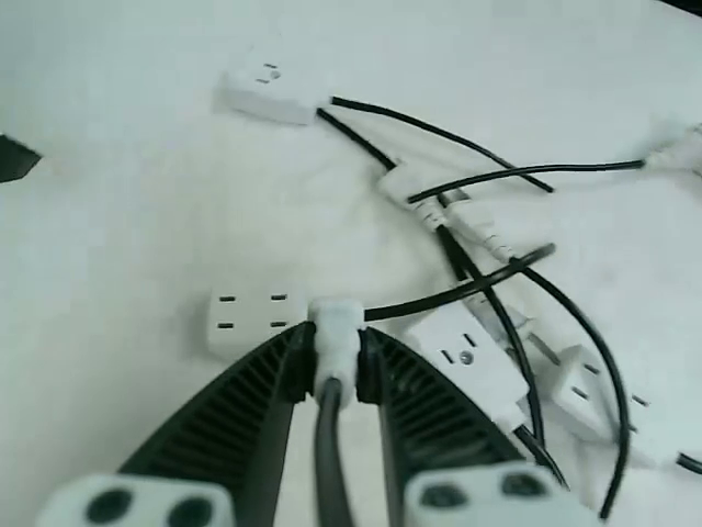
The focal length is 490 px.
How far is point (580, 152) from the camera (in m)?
0.27
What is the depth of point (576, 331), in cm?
22.7
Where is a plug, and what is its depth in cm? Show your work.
Pixel: (450, 337)
Edges: (427, 316), (518, 408)
Apparent size = √((518 − 427)² + (408 − 316)²) = 129 px
Real size ≈ 5.0 cm
Depth = focal length × real size / apparent size = 490 × 5.0 / 129 = 19.0 cm
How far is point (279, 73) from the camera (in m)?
0.26
